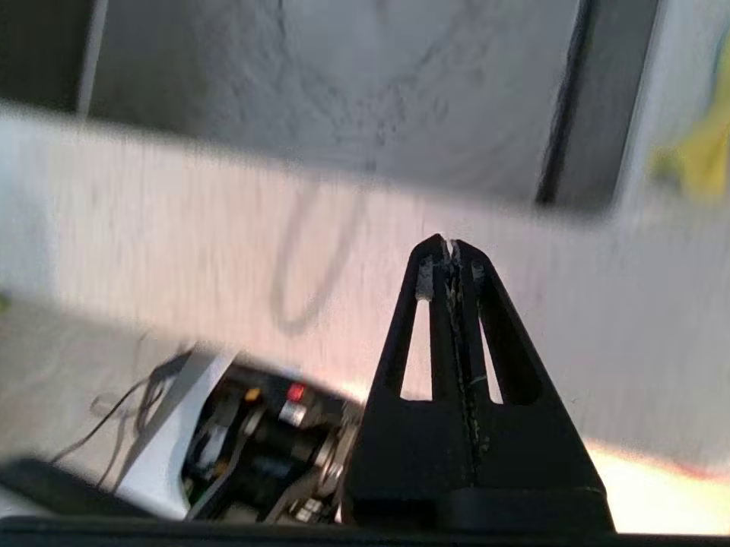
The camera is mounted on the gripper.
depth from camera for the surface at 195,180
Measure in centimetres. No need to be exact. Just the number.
27
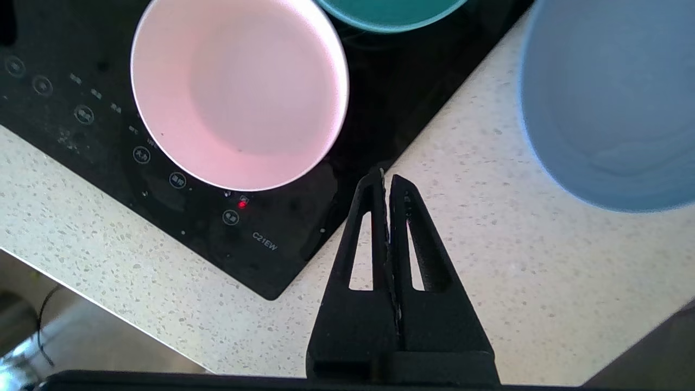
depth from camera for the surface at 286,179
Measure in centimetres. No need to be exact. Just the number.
22
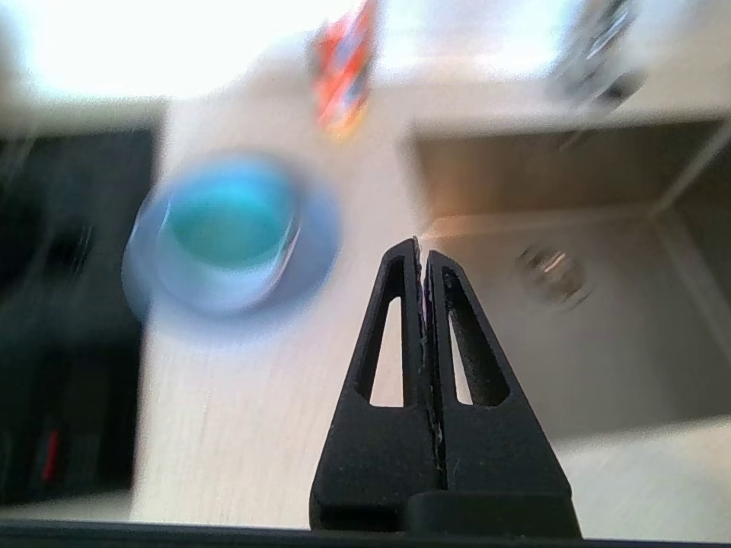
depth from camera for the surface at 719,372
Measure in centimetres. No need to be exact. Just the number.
69
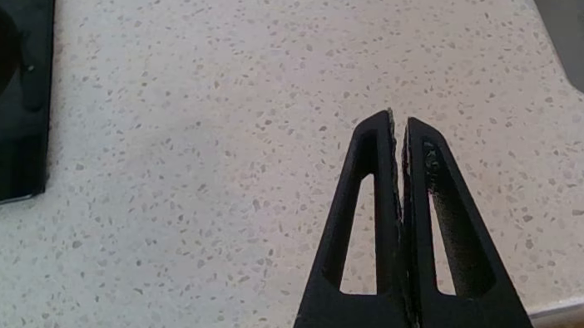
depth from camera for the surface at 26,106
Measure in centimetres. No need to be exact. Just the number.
32
